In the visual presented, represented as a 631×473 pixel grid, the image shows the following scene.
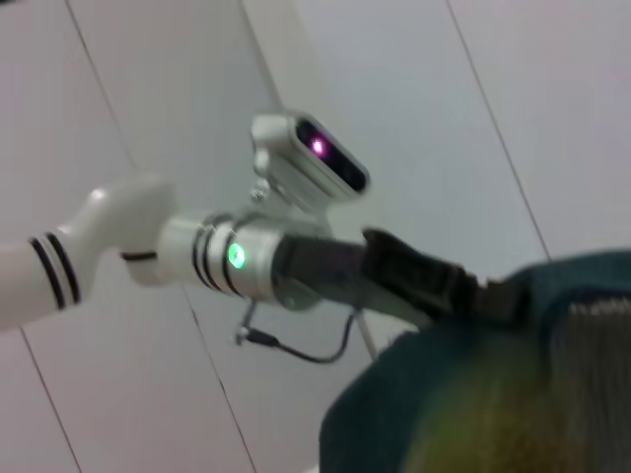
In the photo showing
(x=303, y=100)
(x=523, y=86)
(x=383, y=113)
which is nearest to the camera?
(x=523, y=86)

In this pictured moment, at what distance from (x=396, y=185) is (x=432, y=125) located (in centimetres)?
17.7

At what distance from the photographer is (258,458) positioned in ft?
4.237

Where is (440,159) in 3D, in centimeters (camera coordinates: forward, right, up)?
(77.1, 15.2, 10.3)

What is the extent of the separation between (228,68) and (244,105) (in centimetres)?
9.3

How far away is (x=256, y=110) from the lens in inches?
53.42

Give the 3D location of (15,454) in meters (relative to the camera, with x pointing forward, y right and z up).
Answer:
(1.201, -0.613, -0.433)

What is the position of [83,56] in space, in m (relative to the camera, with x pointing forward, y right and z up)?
(1.297, -0.514, 0.392)

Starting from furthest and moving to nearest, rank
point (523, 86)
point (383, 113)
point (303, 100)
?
point (303, 100) > point (383, 113) > point (523, 86)

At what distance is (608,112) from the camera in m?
0.488

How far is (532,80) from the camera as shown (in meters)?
0.555

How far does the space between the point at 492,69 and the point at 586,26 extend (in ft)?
0.438

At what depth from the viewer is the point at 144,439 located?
125.2 centimetres

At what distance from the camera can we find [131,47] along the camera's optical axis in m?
1.322

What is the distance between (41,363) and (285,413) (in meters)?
0.511

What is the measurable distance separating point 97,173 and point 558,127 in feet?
3.297

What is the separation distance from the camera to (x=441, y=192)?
0.802 meters

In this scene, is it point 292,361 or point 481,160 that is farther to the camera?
point 292,361

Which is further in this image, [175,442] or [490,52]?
[175,442]

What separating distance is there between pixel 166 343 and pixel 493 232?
0.803 meters

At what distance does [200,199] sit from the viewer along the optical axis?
1311 millimetres

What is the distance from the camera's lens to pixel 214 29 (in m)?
1.364

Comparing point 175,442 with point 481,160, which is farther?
point 175,442
